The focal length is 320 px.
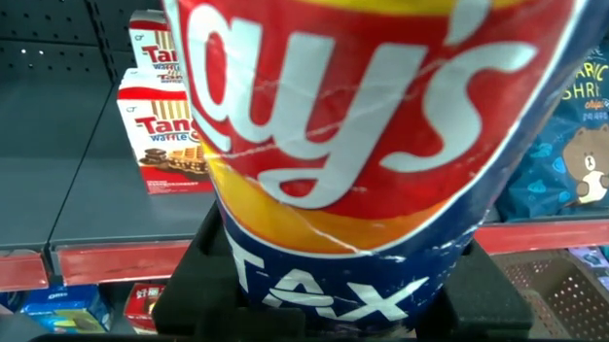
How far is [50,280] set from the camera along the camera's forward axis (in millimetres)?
310

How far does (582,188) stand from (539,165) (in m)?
0.06

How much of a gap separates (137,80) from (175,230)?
15.1cm

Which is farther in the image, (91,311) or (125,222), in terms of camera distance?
(91,311)

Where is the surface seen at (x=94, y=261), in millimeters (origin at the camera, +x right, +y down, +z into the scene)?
(-202, 88, 308)

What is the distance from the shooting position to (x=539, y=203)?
14.94 inches

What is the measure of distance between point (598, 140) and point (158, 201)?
0.52 metres

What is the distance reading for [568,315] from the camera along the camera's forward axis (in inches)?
18.42

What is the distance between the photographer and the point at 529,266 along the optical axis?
474mm

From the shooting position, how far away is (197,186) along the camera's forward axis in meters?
0.35

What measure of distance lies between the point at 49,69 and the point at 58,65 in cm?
1.5

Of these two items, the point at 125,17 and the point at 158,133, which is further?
the point at 125,17

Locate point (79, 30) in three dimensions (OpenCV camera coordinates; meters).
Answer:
(-0.290, -0.181, 0.409)

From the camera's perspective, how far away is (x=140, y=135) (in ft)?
0.94

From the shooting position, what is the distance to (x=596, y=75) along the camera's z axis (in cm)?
39.5

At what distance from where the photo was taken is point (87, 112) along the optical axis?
0.42 metres

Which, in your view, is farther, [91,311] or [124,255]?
[91,311]

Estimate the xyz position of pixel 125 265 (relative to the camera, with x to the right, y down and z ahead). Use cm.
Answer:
(-17.6, 9.4, 31.6)

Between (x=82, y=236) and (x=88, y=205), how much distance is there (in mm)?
38

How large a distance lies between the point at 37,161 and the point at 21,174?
2.0 cm

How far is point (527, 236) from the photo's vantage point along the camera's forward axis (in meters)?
0.41
